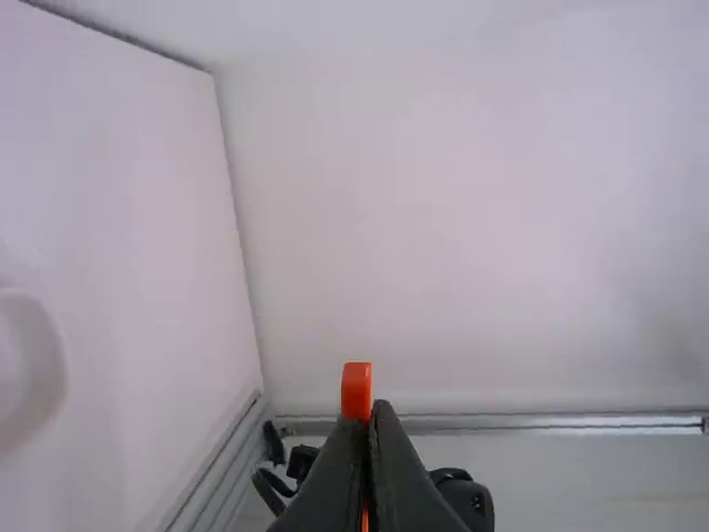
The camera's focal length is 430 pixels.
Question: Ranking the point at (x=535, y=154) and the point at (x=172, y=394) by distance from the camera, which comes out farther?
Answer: the point at (x=535, y=154)

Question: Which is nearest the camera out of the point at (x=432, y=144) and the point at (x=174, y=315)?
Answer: the point at (x=174, y=315)

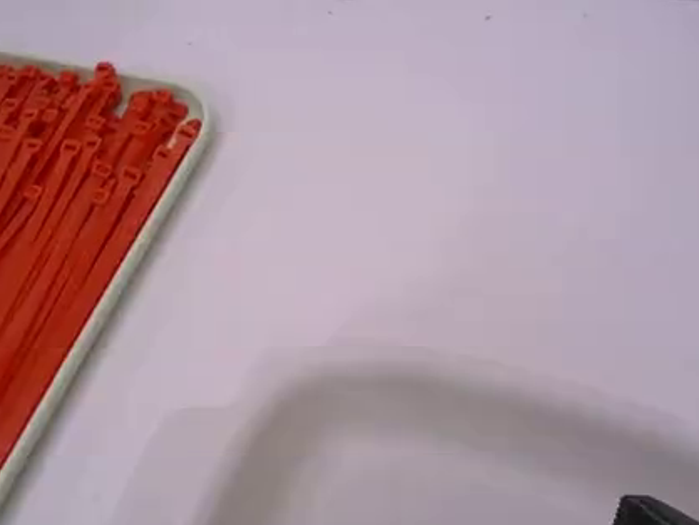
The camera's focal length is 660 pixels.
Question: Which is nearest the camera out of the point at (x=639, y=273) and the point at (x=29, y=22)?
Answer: the point at (x=639, y=273)

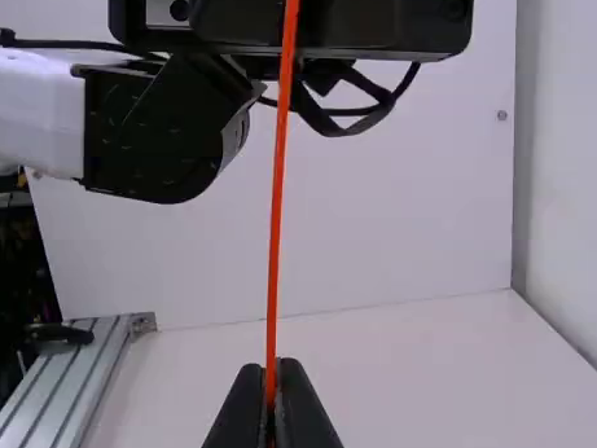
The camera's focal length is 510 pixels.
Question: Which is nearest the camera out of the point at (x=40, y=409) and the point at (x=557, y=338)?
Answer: the point at (x=40, y=409)

